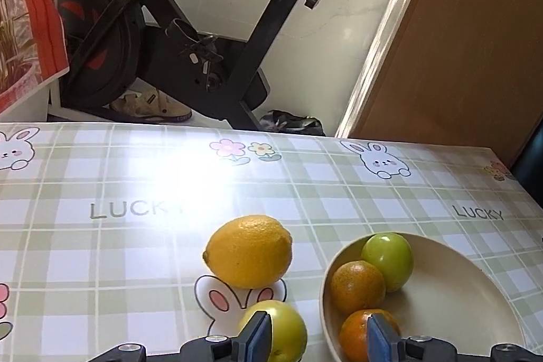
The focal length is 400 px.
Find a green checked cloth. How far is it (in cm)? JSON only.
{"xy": [53, 244], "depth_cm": 26.4}
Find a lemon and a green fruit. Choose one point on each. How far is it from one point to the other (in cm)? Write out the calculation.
Lemon: at (250, 251), depth ≈ 26.7 cm
Green fruit: at (387, 251), depth ≈ 31.5 cm
Gap across the image ≈ 10.2 cm
Depth gap = 31.5 - 26.7 = 4.8 cm
Straight-line distance = sqrt(gap across the image^2 + depth gap^2) = sqrt(10.2^2 + 4.8^2) = 11.3 cm
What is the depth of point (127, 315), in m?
0.249
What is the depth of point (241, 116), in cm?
105.7
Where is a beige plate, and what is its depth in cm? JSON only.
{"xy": [449, 301], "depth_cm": 35.0}
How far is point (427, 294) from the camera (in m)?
0.348
